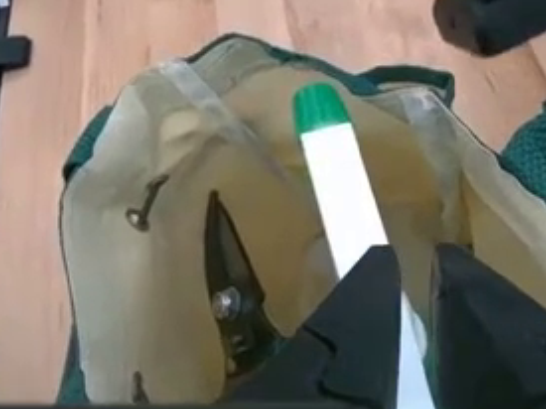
**Between the spot at (378, 32) and the gardening bag at pixel (181, 177), what's closest to the camera?**
gardening bag at pixel (181, 177)

**From where this photo was taken, how far away is the spray bottle at pixel (344, 205) (metres)?**
0.161

**I need the actual distance from the dark-handled pruning shears at pixel (229, 286) to the gardening bag at pixel (181, 177), not the on-screen one. Answer in metres.**
0.045

**What depth would a depth sensor at the camera report for the dark-handled pruning shears at pixel (229, 286) (metres)?**
0.253

